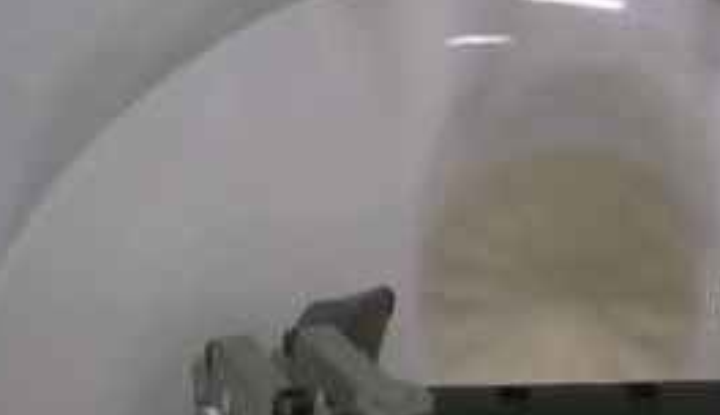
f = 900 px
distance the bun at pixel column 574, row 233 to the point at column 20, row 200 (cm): 16.7
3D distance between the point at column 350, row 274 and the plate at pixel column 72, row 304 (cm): 7.6
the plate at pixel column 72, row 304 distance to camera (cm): 27.1
